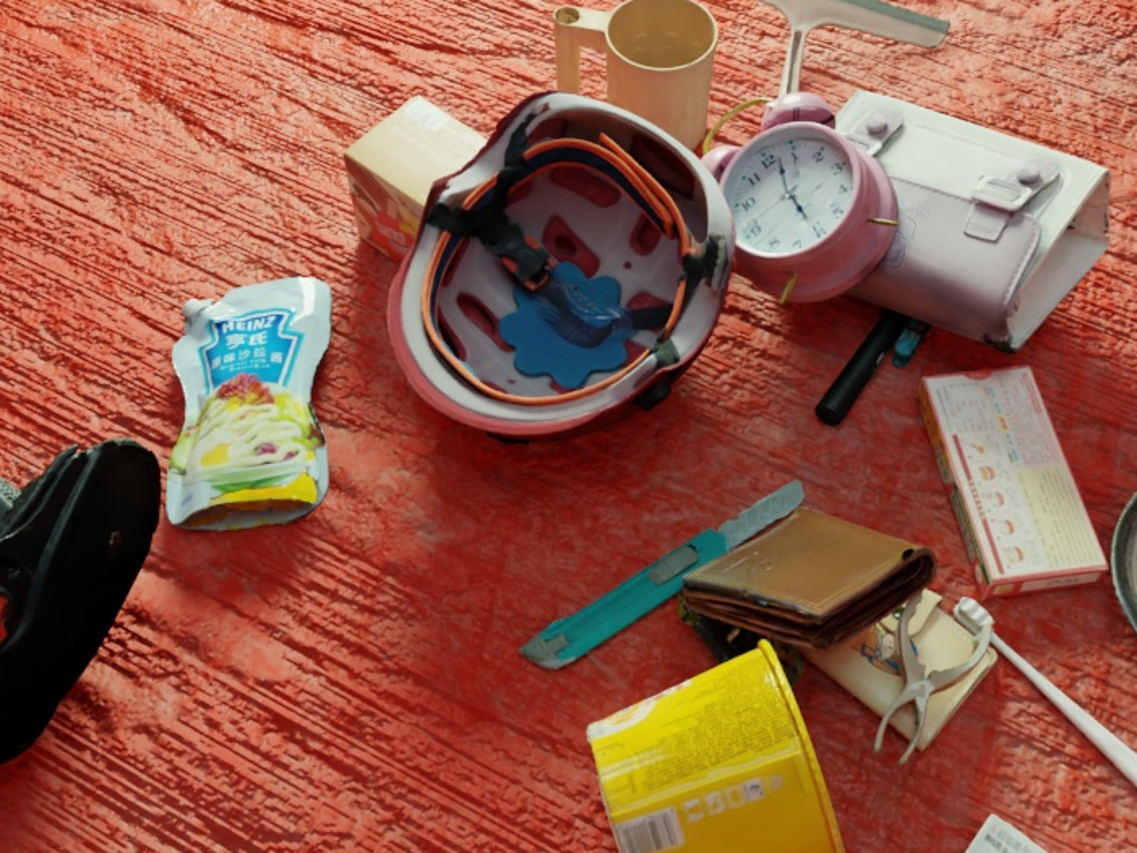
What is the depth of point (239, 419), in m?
0.989
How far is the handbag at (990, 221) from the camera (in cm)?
103.6
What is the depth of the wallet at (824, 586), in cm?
86.0
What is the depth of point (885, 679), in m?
0.891
